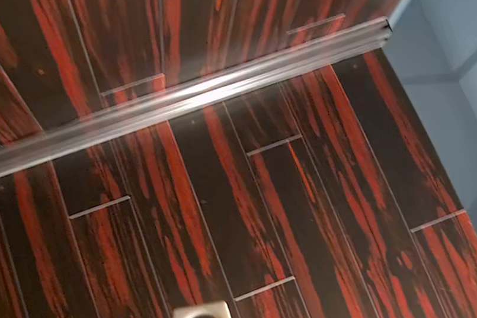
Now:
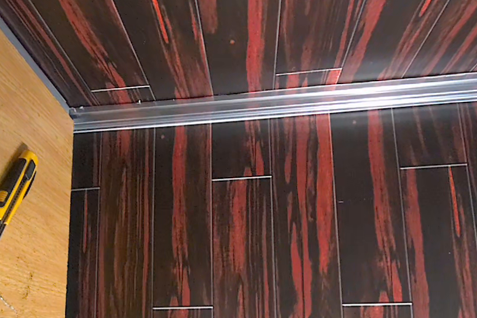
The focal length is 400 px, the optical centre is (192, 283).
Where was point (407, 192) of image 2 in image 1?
[259, 175]
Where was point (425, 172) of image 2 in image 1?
[269, 152]
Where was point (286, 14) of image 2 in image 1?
[88, 33]
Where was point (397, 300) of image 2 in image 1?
[281, 277]
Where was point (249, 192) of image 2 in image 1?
[111, 219]
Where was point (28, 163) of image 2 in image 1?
out of view
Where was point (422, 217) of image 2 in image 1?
[278, 194]
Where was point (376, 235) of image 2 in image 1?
[244, 224]
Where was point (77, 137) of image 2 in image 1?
out of view
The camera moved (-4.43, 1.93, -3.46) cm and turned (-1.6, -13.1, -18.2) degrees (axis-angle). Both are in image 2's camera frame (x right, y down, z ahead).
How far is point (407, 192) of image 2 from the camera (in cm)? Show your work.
Same point in image 1: (259, 175)
Lens distortion: small, but non-square pixels can throw off triangulation
Estimated depth ≈ 69.9 cm
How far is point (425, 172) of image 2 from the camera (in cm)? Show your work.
Same point in image 1: (269, 152)
Lens distortion: small, but non-square pixels can throw off triangulation
Estimated depth ≈ 70.0 cm
